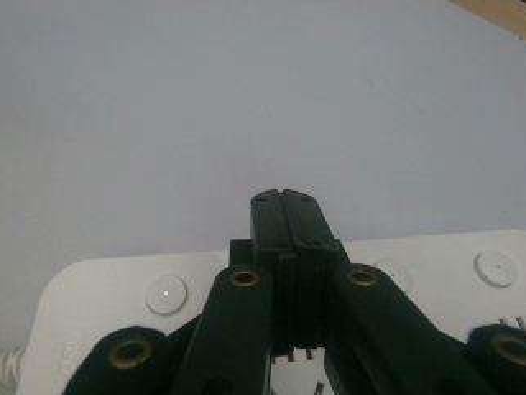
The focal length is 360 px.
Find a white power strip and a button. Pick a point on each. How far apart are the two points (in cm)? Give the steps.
White power strip: pixel (489, 277), depth ≈ 13.1 cm
Button: pixel (165, 295), depth ≈ 12.6 cm
Difference across the image ≈ 11.9 cm
Depth difference = 13.1 - 12.6 = 0.5 cm
Distance = sqrt(difference across the image^2 + depth difference^2) = sqrt(11.9^2 + 0.5^2) = 11.9 cm
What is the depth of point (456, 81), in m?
0.241
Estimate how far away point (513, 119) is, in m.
0.223
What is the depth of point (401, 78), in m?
0.243
